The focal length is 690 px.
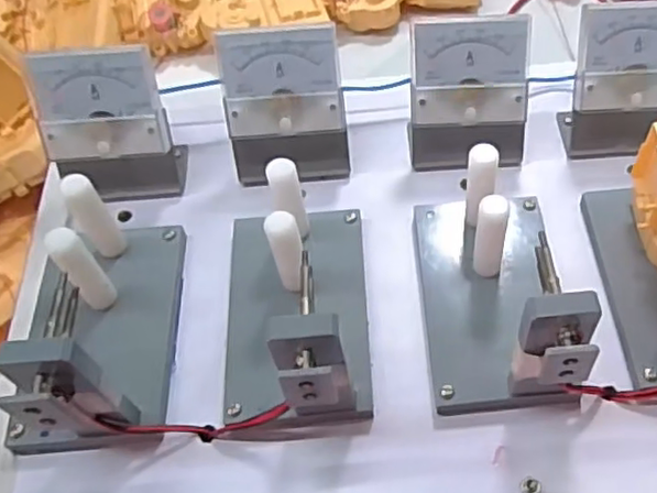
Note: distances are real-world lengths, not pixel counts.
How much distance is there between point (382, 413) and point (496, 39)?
0.20 meters

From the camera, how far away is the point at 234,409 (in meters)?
0.32

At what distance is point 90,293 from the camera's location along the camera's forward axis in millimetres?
345

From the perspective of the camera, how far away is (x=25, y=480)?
321 millimetres

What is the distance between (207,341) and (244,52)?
15.2cm

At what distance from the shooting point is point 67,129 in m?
0.39

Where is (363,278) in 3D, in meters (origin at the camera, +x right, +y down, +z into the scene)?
(0.020, 0.018, 0.361)

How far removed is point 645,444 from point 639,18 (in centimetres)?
22.3

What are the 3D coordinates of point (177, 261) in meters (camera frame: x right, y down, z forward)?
(-0.077, 0.009, 0.377)

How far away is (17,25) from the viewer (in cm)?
56.0

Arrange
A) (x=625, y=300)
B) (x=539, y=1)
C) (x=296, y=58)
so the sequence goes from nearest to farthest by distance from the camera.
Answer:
(x=625, y=300) < (x=296, y=58) < (x=539, y=1)

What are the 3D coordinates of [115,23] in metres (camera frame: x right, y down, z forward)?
(-0.155, -0.164, 0.551)

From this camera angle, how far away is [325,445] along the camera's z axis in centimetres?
31.4

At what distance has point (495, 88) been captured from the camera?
37.5 cm

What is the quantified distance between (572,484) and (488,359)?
6.9 centimetres

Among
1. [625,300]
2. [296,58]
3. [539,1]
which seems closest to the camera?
[625,300]

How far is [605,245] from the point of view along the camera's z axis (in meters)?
0.35

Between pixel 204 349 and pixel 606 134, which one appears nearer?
pixel 204 349

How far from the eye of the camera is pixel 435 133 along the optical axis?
392 mm

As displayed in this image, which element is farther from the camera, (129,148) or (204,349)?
(129,148)

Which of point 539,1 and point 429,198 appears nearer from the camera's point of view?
point 429,198

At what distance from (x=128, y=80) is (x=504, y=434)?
262 millimetres

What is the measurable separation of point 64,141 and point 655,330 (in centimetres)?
32.0
